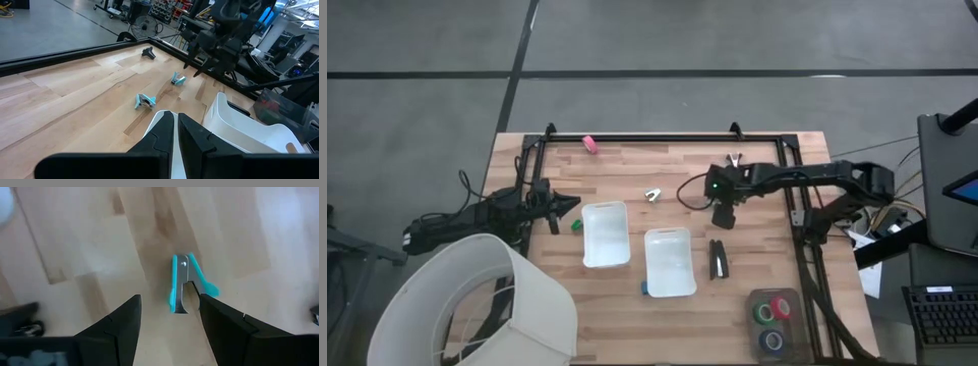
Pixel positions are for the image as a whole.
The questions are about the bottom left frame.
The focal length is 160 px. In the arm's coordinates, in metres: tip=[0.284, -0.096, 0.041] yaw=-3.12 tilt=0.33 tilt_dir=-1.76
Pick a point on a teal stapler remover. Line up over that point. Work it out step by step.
Teal stapler remover: pixel (179, 276)
Going straight down, the gripper lands at: (165, 291)
Error right in the image ~ 0.012 m
Error up in the image ~ 0.016 m
Image right, in the arm's axes = (cos(yaw), sin(yaw)) = (cos(-3.12), sin(-3.12)) = (-1.000, -0.022)
Image up, in the arm's axes = (-sin(yaw), cos(yaw)) = (0.022, -1.000)
Move = error right * image right + error up * image up = 0.012 * (-1.000, -0.022) + 0.016 * (0.022, -1.000) = (-0.012, -0.016) m
Target = tip + move = (0.284, -0.096) + (-0.012, -0.016) = (0.272, -0.112) m
Length of the move = sqrt((-0.012)**2 + (-0.016)**2) = 0.02000 m
Lined up to begin with (within 0.02 m)? 0.02000 >= 0.02, so no
